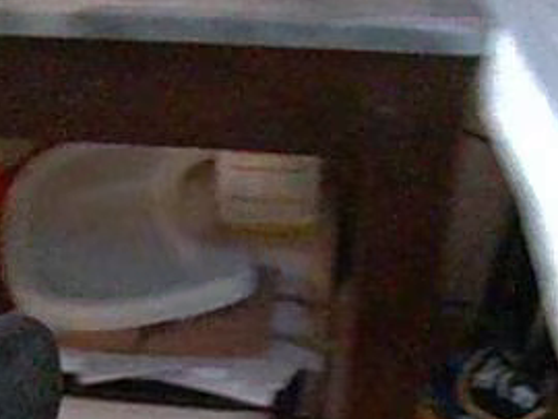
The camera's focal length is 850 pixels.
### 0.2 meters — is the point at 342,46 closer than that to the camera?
No.

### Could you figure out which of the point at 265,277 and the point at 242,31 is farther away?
The point at 265,277.

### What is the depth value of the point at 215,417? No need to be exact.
Around 0.87 meters.

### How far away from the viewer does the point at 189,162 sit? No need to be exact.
Around 1.20 meters.

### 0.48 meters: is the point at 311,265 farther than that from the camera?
Yes.

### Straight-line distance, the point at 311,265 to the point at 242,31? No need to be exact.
Around 0.56 meters.

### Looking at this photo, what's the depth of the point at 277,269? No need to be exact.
Around 1.00 meters.

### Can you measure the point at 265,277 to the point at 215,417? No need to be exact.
Around 0.19 meters.

